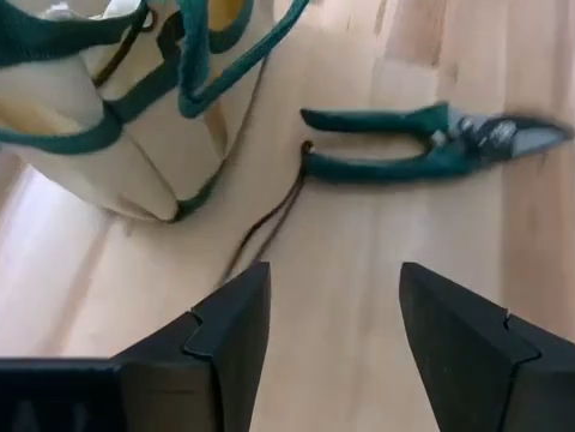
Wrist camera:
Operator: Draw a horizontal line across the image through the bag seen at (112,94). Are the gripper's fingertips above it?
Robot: No
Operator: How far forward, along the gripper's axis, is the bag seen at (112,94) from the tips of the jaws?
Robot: 3.7 cm
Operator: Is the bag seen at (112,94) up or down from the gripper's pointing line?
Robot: Up
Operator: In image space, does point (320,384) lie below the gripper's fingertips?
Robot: Yes
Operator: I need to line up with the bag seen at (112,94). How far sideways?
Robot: Left: 7.3 cm
